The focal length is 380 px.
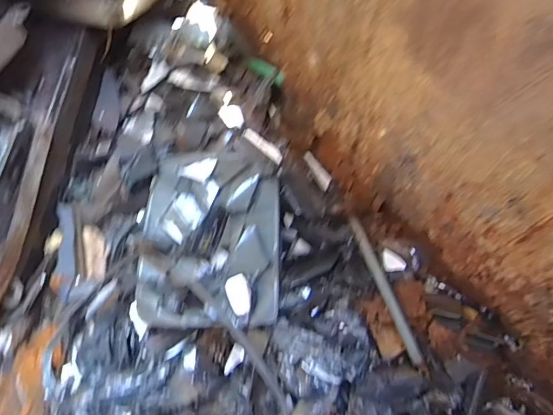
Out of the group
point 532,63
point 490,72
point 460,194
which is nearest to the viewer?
point 532,63

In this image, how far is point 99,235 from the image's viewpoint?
0.626 meters

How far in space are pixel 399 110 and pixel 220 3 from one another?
0.514 m

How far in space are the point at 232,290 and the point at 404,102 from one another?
1.065ft

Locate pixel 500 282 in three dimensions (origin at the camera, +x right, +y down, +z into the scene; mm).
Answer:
(270, 91, 461)

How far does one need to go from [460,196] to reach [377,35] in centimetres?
20.1

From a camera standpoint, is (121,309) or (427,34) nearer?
(427,34)

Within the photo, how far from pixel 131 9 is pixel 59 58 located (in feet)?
0.469

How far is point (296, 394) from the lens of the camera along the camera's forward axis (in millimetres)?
536

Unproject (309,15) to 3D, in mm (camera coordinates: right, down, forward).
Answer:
(44, -257, 511)

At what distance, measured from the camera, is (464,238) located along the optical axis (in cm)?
47.6

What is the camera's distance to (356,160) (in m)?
0.595

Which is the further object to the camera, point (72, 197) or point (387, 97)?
point (72, 197)

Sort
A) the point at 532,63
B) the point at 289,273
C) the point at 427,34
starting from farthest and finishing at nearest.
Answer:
the point at 289,273
the point at 427,34
the point at 532,63

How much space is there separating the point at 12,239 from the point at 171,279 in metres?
0.230

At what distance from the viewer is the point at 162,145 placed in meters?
0.683

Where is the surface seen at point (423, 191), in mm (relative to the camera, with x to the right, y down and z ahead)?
(188, -21, 488)

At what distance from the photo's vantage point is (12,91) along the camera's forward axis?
590 millimetres

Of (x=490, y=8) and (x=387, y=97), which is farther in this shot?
(x=387, y=97)

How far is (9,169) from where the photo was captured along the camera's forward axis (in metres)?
0.514

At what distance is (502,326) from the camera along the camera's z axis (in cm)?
52.8

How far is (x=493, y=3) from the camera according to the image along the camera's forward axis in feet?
0.928

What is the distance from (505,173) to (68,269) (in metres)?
0.623
